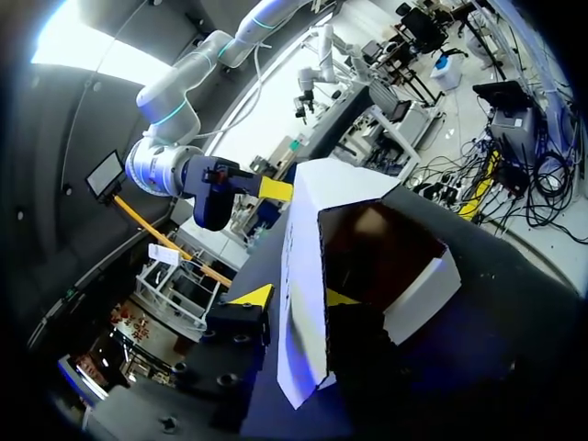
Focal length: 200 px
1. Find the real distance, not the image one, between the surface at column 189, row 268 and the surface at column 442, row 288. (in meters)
4.20 m.
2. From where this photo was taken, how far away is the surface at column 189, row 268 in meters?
3.47 m.
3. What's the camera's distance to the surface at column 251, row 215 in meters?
4.59 m.
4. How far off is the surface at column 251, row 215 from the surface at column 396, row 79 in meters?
4.63 m.
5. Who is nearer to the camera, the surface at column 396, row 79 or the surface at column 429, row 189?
The surface at column 429, row 189.
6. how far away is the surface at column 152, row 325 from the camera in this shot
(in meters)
2.35 m.
